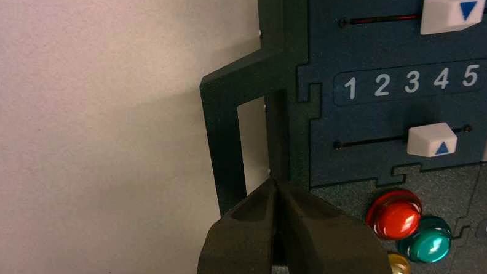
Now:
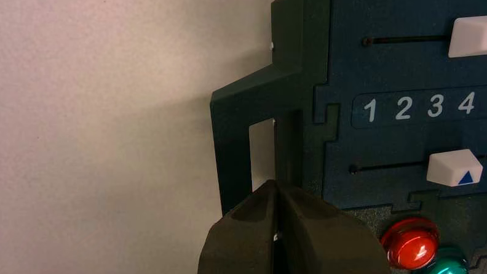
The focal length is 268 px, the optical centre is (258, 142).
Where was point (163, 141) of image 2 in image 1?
[160, 130]
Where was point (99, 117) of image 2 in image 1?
[97, 108]
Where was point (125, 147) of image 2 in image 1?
[123, 136]
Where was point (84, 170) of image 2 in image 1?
[85, 160]
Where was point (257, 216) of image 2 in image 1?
on the gripper
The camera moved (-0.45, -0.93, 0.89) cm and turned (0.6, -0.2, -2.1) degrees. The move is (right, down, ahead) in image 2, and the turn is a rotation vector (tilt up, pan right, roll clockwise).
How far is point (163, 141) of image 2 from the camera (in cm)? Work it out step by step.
Match in image 1: (160, 130)
Lens distortion: small
Corrected for the turn = (160, 130) rotated by (-0.6, 0.2, 2.1) degrees = (162, 129)
Parallax in y = 129 − 141 = -12 px
Pixels from centre = 129 − 142 = -13 px
Depth = (focal length × move down − pixels from centre × move ahead) ÷ parallax = (268 × (-0.93) − (-13) × 0.89) ÷ (-12) = (-249.24 − (-11.57)) ÷ (-12) = -237.67 ÷ (-12) = 19.8 cm
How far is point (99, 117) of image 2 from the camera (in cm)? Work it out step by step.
Match in image 1: (97, 108)
Lens distortion: small
Corrected for the turn = (97, 108) rotated by (-0.6, 0.2, 2.1) degrees = (100, 105)
Parallax in y = 105 − 117 = -12 px
Pixels from centre = 105 − 142 = -37 px
Depth = (focal length × move down − pixels from centre × move ahead) ÷ parallax = (268 × (-0.93) − (-37) × 0.89) ÷ (-12) = (-249.24 − (-32.93)) ÷ (-12) = -216.31 ÷ (-12) = 18.0 cm
